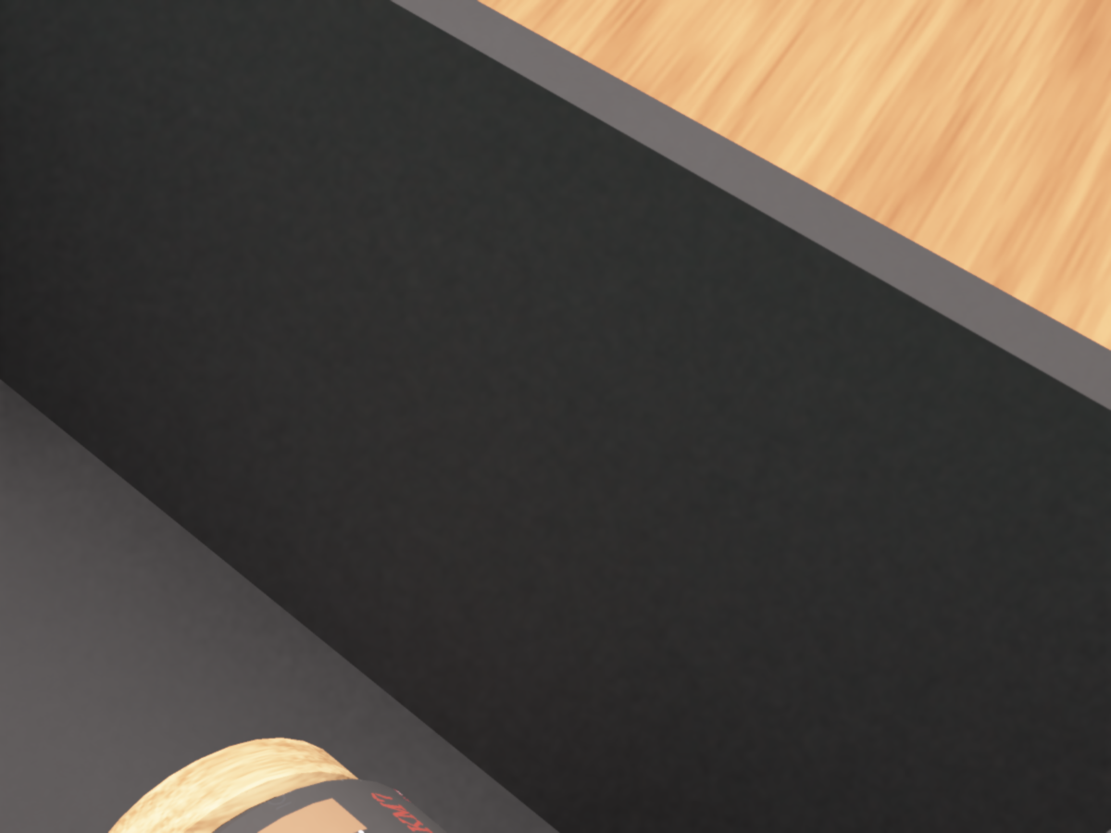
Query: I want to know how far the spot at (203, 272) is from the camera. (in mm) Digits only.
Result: 569
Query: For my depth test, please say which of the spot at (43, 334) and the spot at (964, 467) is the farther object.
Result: spot at (43, 334)
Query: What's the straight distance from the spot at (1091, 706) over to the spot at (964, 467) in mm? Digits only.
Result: 39
